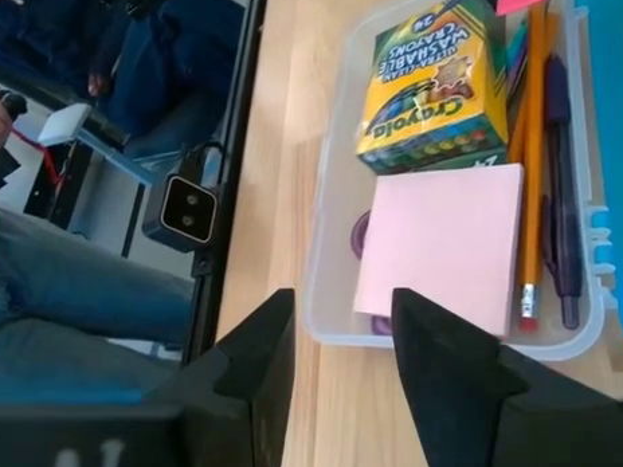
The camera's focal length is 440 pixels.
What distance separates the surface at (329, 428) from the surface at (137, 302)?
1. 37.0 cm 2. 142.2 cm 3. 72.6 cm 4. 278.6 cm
3
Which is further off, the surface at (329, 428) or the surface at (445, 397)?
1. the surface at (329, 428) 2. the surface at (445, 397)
1
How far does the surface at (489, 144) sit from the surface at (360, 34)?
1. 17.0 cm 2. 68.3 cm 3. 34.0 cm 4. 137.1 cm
1
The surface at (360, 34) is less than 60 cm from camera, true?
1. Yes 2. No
1
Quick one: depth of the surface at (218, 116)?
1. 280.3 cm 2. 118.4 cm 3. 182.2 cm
2
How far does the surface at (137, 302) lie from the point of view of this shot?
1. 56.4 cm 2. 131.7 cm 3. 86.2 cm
3
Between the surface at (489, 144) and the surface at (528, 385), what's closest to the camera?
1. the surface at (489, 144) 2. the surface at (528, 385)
2
